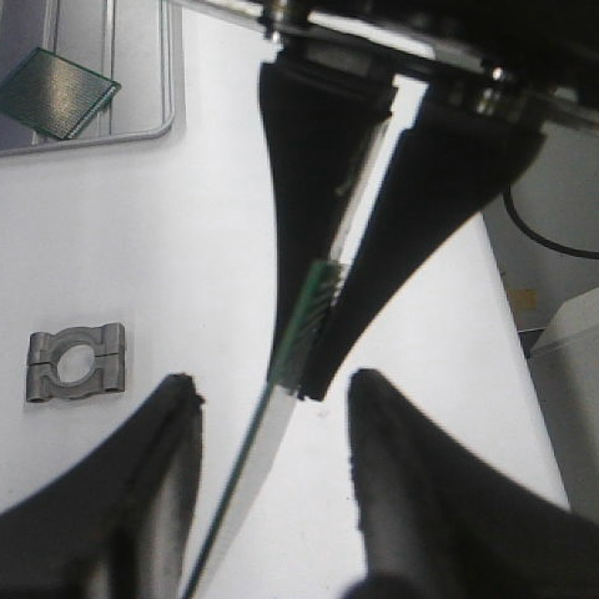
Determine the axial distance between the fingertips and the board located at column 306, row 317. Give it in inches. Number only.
0.9
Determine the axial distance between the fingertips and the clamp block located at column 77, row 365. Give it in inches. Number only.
8.3
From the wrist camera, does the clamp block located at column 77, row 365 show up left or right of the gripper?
left
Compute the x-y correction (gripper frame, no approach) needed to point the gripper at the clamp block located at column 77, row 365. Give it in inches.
left: 4.1 and down: 3.8
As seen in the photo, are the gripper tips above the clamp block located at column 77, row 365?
no
